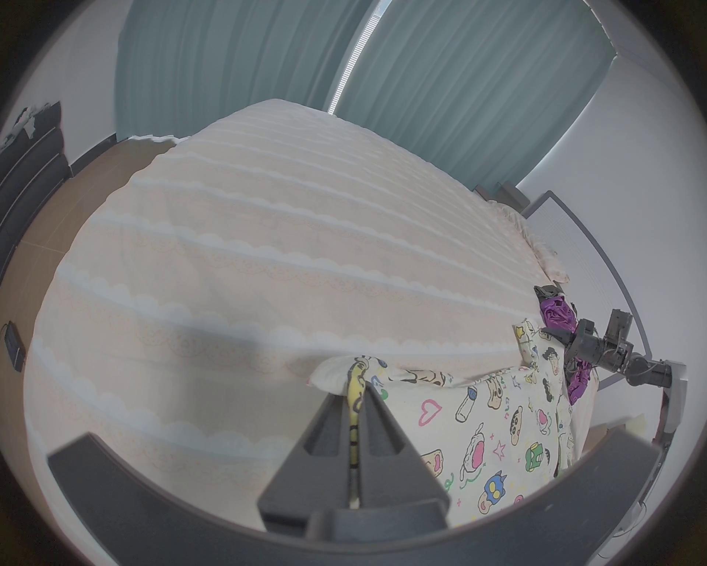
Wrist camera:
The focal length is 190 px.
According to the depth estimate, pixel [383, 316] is 7.2 inches from the camera.
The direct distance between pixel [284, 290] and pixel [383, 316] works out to 3.7 inches.
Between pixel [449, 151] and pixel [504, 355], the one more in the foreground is pixel [504, 355].
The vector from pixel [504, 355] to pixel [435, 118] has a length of 56.6 inches.
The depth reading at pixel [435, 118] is 37.6 inches.
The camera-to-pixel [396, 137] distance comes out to 42.5 inches.
